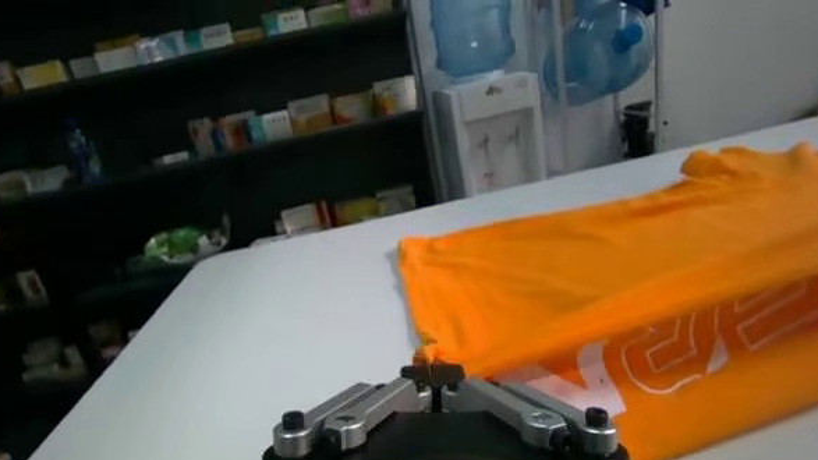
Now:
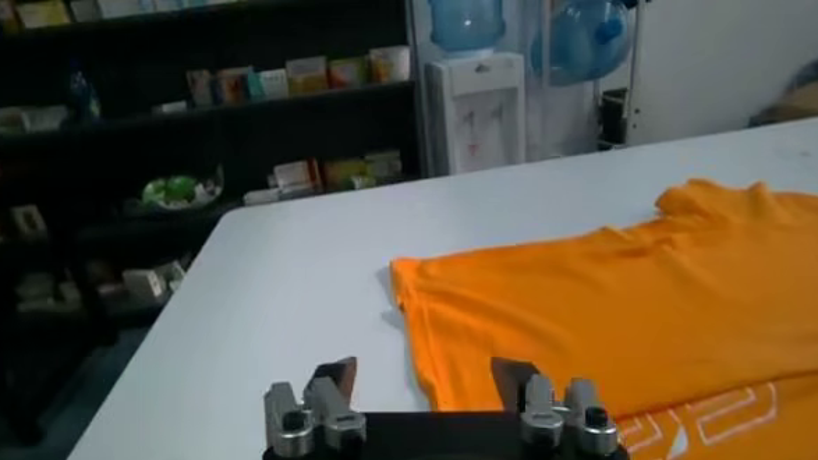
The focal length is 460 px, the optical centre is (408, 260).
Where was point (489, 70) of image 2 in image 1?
[501, 91]
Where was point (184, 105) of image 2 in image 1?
[186, 155]
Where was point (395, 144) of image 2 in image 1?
[406, 178]
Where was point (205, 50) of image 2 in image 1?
[205, 98]
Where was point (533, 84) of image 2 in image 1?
[549, 103]
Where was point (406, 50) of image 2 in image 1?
[411, 80]
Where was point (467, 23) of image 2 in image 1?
[473, 44]
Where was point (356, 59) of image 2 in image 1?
[359, 94]
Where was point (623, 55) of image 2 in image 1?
[645, 63]
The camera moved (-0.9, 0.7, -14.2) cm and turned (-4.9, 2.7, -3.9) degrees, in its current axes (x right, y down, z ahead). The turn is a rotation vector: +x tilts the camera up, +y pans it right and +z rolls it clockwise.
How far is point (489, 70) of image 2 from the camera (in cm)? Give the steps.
In image 1: (501, 91)
Lens distortion: small
With the camera's turn undone = (501, 91) rotated by (4.9, -2.7, 3.9) degrees = (494, 53)
Shift in y = 53 - 70 = -17 px
Pixels from centre = 53 - 260 = -207 px
Depth = (focal length * move down - pixels from centre * move ahead) / shift = (460 * 0.7 - (-207) * (-14.2)) / (-17) = (322 - 2939.4) / (-17) = -2617.4 / (-17) = 154.0 cm
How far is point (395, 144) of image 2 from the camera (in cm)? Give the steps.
In image 1: (406, 178)
Lens distortion: small
With the camera's turn undone = (406, 178) rotated by (4.9, -2.7, 3.9) degrees = (391, 136)
Shift in y = 136 - 144 = -8 px, too small to triangulate
Depth: about 196.9 cm
